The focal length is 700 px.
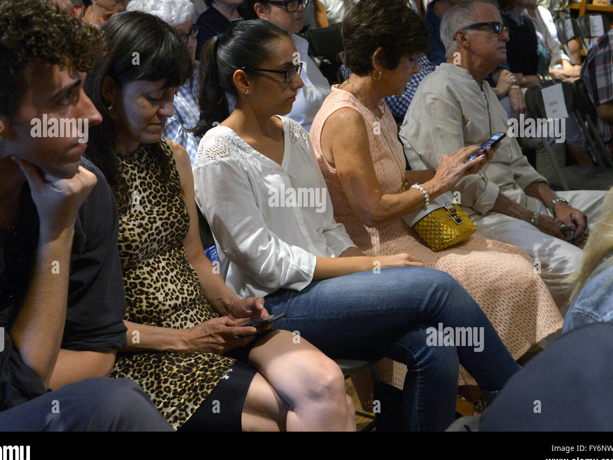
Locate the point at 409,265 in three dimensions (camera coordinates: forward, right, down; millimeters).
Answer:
(1934, 283, 97)

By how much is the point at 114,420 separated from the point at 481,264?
4.69ft

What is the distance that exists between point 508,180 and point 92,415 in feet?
7.13

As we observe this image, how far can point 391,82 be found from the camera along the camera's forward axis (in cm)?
239

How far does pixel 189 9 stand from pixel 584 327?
2231 millimetres

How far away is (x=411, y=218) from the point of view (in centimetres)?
236

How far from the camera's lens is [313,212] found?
2.05 metres

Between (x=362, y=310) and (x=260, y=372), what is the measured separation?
0.31 m

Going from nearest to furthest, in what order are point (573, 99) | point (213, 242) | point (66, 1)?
point (213, 242)
point (66, 1)
point (573, 99)

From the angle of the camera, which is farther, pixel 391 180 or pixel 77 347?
pixel 391 180

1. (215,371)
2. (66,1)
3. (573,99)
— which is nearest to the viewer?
(215,371)

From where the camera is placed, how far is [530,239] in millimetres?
2574

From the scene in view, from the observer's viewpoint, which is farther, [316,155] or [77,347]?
[316,155]

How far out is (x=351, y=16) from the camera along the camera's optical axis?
96.2 inches

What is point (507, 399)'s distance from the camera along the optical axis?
67 cm

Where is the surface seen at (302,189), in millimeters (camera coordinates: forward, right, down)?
(2013, -12, -116)

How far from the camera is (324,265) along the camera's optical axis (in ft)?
6.14

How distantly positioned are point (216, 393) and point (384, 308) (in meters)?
0.48

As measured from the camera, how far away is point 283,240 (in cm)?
194

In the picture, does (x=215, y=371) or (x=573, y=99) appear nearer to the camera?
(x=215, y=371)

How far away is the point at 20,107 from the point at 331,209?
115 cm

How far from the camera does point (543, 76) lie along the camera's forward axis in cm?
424

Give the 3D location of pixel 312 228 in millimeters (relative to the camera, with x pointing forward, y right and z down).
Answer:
(2020, 18, -3)
